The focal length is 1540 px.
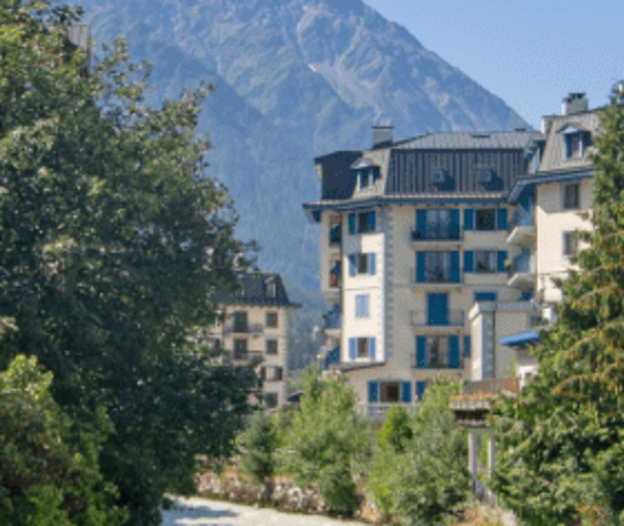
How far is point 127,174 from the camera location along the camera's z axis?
40837 millimetres

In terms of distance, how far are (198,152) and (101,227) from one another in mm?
11088

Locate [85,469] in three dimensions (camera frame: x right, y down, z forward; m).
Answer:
(-4.68, 4.26, 31.97)

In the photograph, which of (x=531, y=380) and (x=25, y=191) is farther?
(x=531, y=380)

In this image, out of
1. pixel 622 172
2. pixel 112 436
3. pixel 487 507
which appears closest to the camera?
pixel 112 436

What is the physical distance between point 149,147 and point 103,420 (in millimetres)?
11714

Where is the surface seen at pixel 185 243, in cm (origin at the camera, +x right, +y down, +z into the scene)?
(-377, -59, 4588)

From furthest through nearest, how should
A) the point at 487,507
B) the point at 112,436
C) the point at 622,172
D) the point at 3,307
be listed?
the point at 487,507 > the point at 622,172 > the point at 112,436 > the point at 3,307

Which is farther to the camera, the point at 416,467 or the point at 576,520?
the point at 416,467

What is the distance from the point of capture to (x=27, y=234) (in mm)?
33726

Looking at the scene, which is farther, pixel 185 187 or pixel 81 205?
pixel 185 187

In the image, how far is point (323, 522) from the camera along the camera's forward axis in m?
79.8

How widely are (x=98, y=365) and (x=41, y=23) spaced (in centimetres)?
1269

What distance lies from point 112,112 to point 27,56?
31.6ft

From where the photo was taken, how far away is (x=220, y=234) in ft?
154

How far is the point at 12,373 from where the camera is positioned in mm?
28151

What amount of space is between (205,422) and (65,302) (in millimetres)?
10364

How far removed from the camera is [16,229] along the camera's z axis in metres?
33.5

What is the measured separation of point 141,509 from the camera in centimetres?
4112

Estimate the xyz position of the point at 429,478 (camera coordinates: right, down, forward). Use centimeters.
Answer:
(515, 945, 6892)

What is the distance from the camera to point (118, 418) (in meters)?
41.0

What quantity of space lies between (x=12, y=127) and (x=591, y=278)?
698 inches

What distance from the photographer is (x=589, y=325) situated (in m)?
46.2
